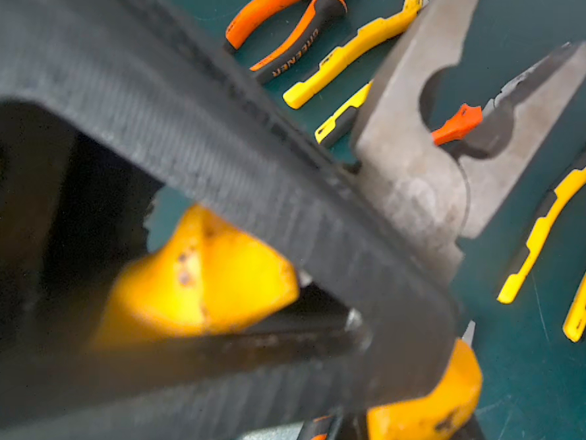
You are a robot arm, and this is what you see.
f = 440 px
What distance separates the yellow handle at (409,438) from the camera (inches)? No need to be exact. 3 inches.
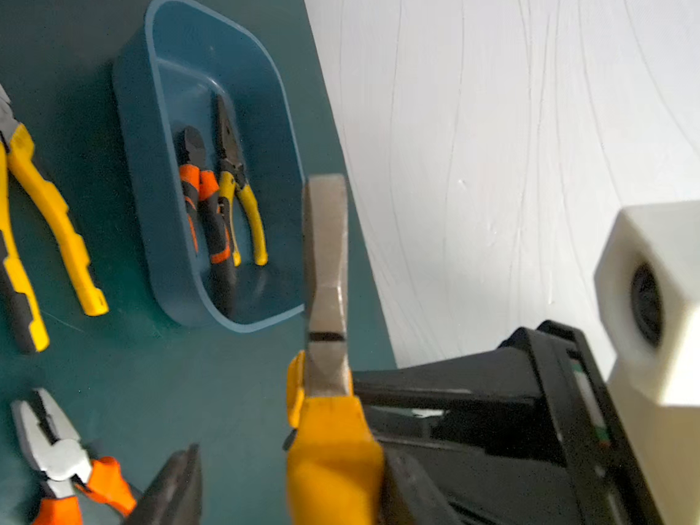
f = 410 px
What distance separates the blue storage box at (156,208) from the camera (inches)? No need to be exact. 11 inches.
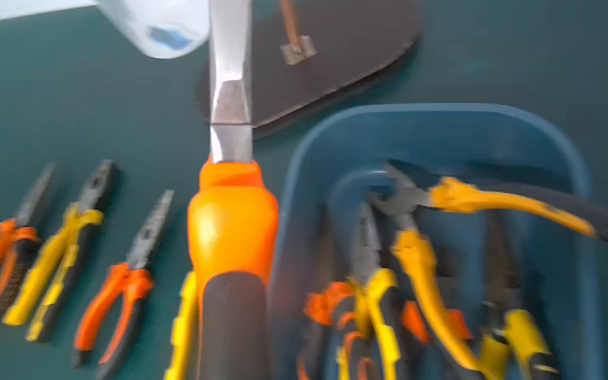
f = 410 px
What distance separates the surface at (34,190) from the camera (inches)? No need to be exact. 16 inches.
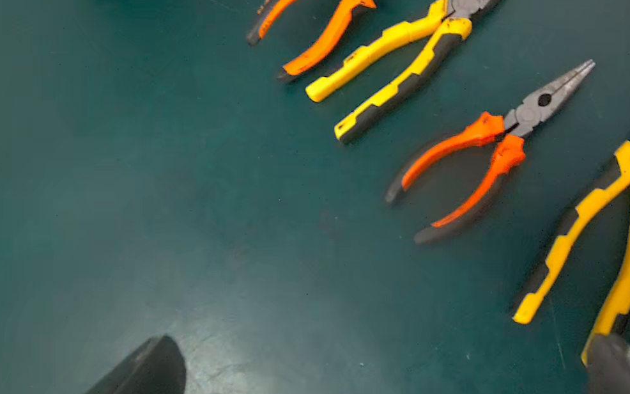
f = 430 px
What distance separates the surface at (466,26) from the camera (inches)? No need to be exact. 12 inches.
